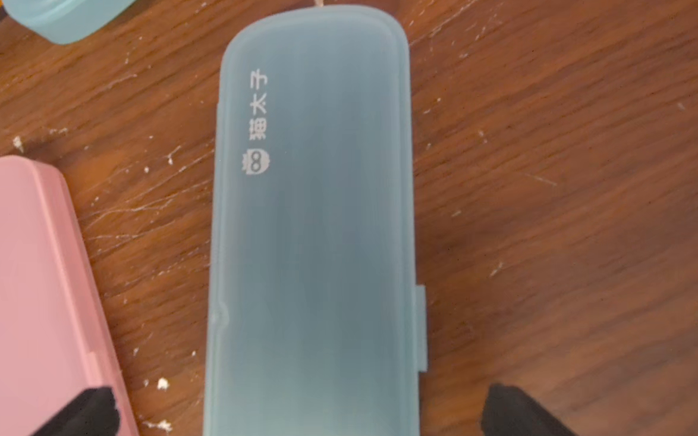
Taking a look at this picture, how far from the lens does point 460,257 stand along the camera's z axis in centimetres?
15.4

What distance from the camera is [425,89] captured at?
0.160 m

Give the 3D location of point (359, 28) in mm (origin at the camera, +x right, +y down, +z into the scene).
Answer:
(3, -65, 145)

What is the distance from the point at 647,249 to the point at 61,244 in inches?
8.58

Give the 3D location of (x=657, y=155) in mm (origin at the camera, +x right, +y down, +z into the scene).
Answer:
(99, -20, 150)

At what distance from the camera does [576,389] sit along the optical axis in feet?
0.482

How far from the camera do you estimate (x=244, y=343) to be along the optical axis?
0.138 m

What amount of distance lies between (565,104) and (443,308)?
8.0 centimetres

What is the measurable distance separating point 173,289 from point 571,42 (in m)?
0.177

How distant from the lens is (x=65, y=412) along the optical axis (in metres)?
0.083

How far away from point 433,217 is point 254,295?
0.071 meters

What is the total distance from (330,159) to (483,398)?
91mm

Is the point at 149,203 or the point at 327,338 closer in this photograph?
the point at 327,338

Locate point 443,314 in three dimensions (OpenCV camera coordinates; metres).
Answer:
(0.032, 0.031, 0.153)

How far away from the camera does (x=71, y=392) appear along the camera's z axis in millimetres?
145

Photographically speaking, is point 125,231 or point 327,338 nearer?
point 327,338

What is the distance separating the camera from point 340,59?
145mm

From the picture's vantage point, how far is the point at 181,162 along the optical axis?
168mm

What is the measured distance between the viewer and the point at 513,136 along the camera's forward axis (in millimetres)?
155

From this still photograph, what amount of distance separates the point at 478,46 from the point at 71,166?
0.188m
